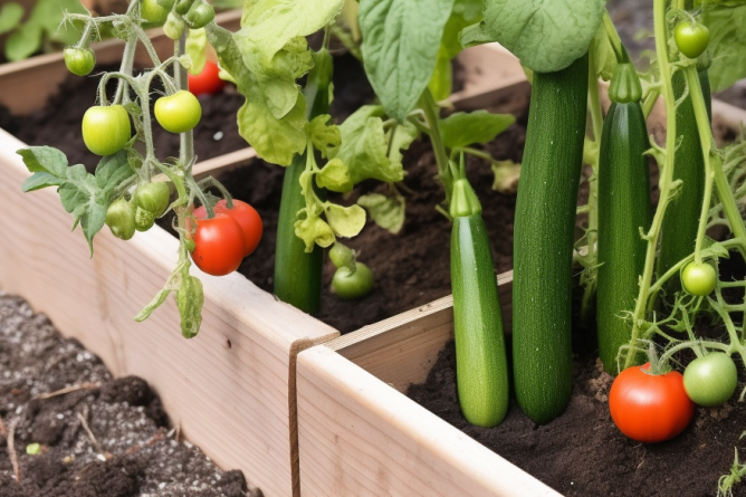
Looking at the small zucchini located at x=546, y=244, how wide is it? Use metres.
about 0.038 metres
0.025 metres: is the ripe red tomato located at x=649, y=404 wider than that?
yes
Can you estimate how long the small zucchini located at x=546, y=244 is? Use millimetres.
about 230 millimetres
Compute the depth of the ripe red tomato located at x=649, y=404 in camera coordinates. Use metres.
about 1.086 metres
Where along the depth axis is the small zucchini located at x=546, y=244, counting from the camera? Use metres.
about 1.141 metres
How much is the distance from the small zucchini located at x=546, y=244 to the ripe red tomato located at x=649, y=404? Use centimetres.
about 12.7 centimetres
